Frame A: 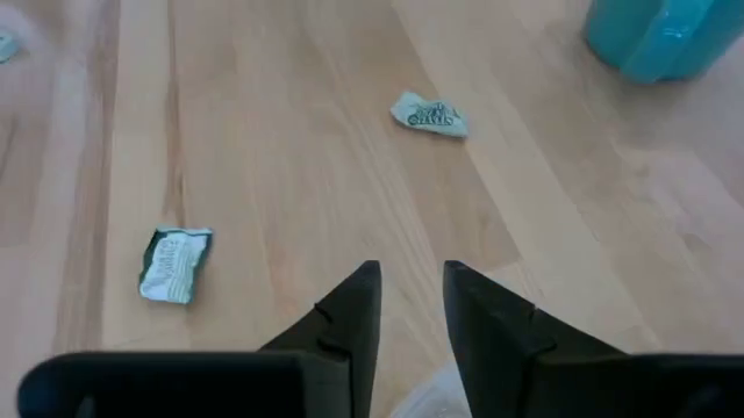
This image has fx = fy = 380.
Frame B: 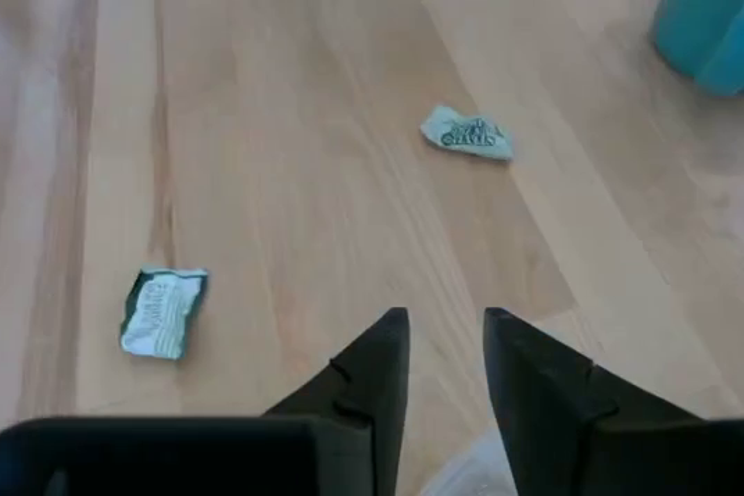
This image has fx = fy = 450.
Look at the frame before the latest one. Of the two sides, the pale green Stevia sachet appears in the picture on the left.
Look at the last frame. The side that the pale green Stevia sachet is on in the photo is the left.
